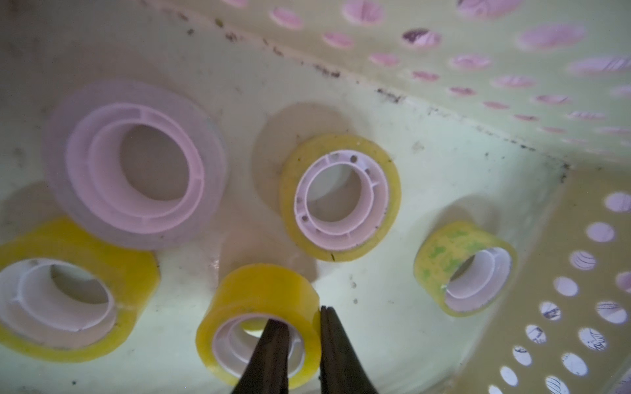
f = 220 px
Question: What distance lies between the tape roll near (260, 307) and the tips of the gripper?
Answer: The Euclidean distance from the gripper fingertips to the tape roll near (260, 307) is 3.4cm.

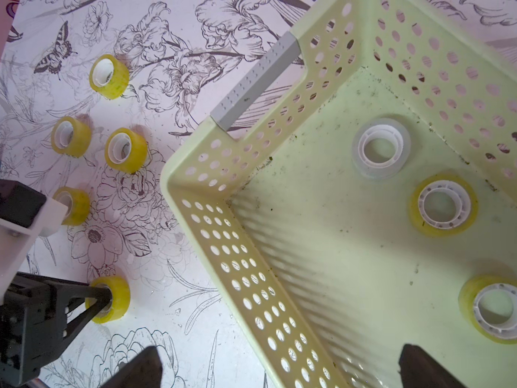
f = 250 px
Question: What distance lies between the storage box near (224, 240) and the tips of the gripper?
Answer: The Euclidean distance from the gripper fingertips to the storage box near (224, 240) is 13.4cm.

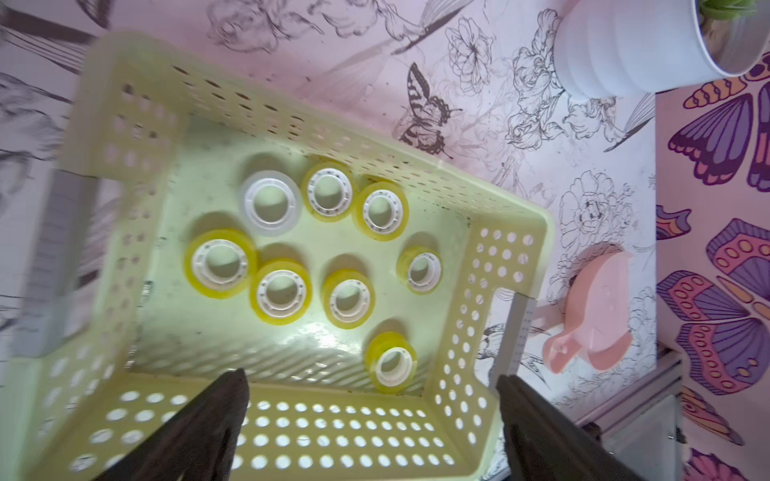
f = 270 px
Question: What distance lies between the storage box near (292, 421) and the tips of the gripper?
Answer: The Euclidean distance from the gripper fingertips to the storage box near (292, 421) is 16.8cm.

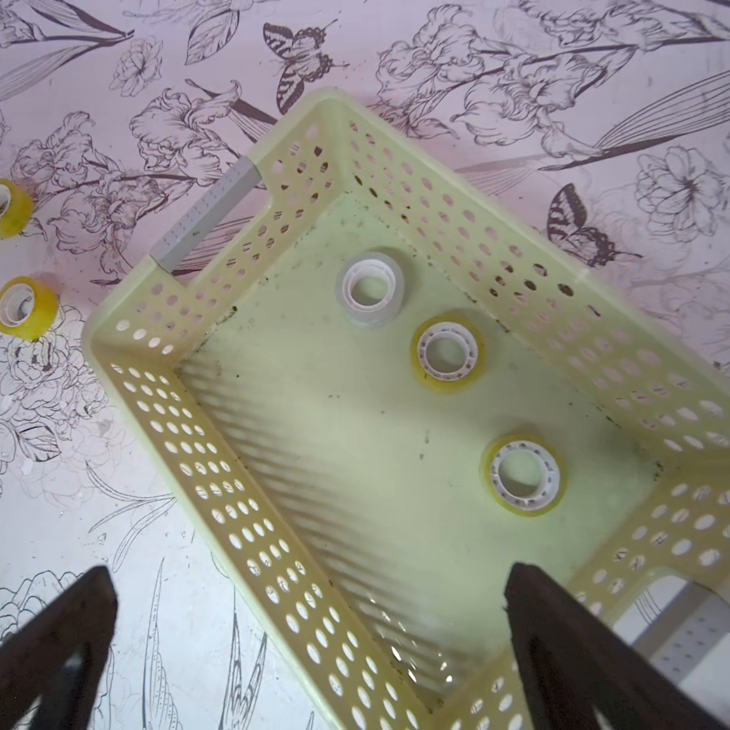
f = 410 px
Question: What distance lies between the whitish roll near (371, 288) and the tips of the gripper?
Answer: The Euclidean distance from the gripper fingertips to the whitish roll near (371, 288) is 22.2cm.

